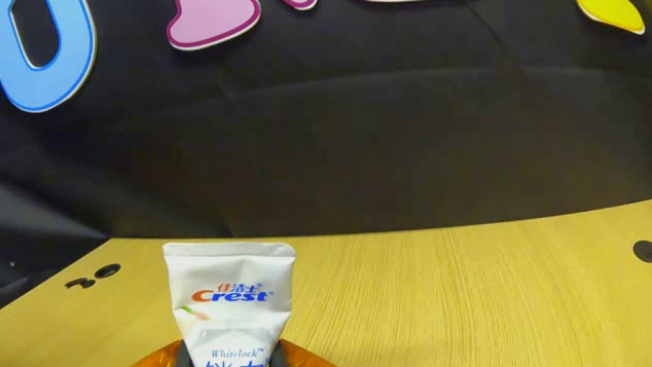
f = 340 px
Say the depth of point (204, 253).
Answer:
0.108 metres
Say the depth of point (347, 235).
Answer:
0.476 metres
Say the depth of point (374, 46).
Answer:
0.331 metres
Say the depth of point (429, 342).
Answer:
0.251 metres
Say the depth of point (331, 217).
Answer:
0.468 metres
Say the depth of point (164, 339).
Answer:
0.298 metres
